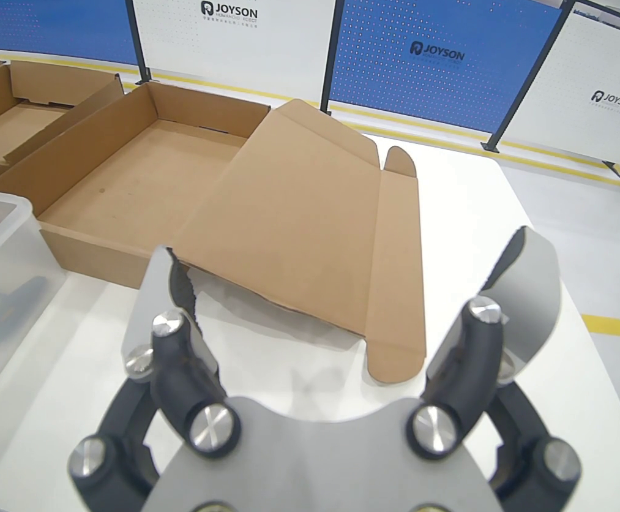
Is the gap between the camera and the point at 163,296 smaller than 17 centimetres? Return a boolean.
True
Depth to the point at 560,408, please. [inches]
~10.5 inches.
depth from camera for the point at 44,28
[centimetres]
~208.8 centimetres.
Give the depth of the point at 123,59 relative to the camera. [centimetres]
~222.2 centimetres.
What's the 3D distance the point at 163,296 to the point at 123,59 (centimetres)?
~302.0 centimetres.
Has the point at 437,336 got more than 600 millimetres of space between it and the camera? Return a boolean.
False
